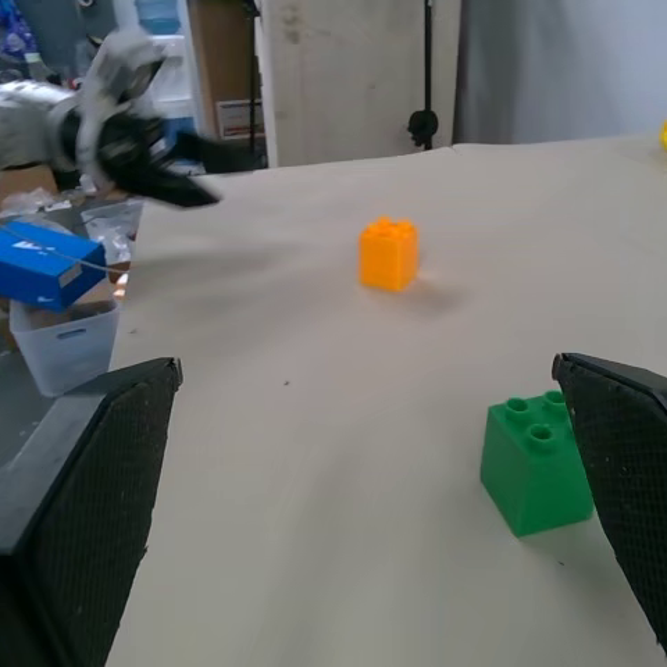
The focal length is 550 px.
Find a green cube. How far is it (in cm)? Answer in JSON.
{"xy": [534, 478], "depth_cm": 18.0}
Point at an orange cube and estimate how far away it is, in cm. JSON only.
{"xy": [388, 243], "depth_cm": 35.5}
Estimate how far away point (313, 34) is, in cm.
104.2
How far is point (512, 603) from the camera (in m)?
0.175
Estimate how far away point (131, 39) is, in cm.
35.5
